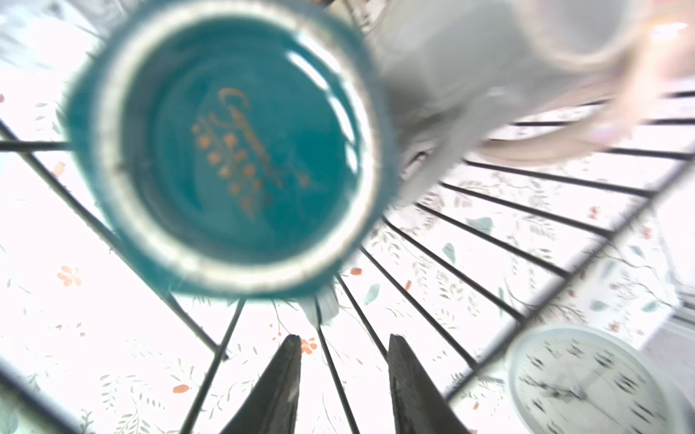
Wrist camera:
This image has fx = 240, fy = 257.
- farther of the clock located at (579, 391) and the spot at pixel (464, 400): The spot at pixel (464, 400).
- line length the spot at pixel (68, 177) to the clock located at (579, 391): 0.391 m.
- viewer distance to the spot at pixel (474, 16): 0.067 m.
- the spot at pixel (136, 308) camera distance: 0.166 m.
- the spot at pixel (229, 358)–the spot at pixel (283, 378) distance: 0.148 m.
